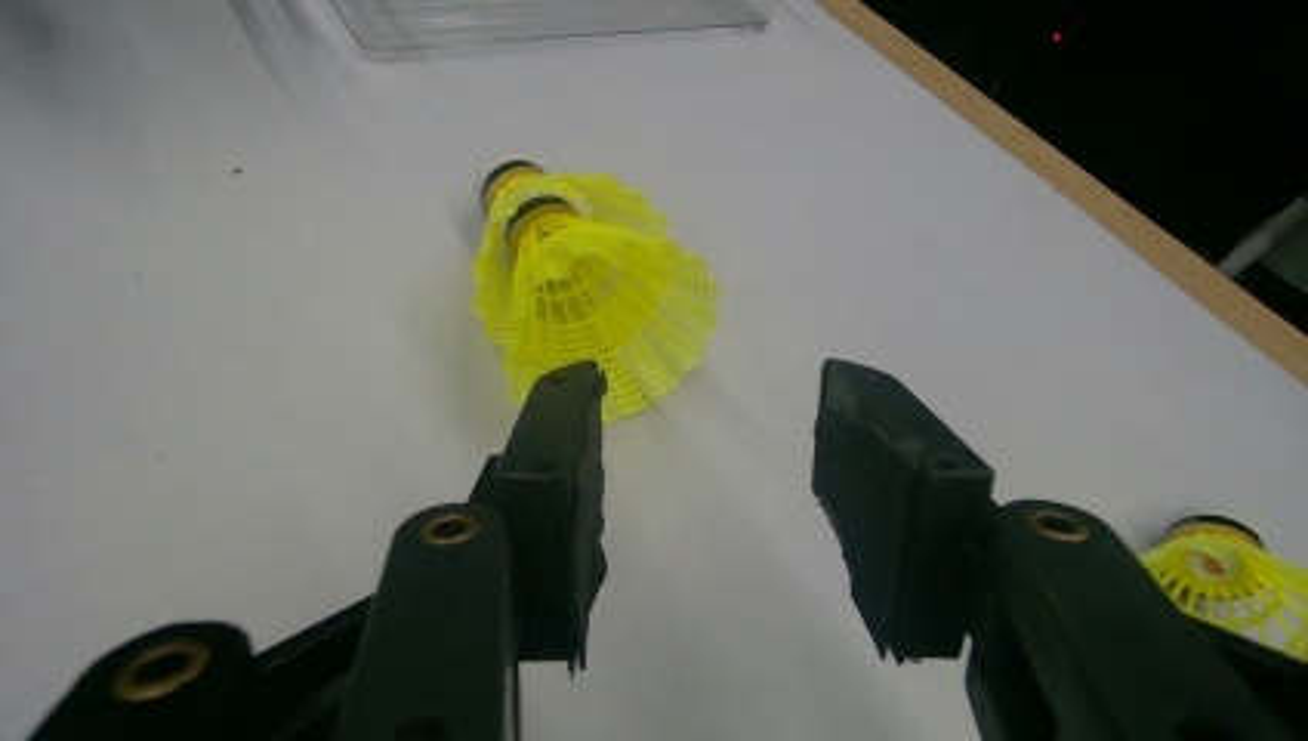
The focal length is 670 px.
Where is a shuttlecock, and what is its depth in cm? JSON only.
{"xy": [596, 294], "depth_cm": 22.0}
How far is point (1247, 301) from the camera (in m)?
0.393
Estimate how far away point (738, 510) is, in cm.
20.1
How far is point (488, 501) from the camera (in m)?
0.077
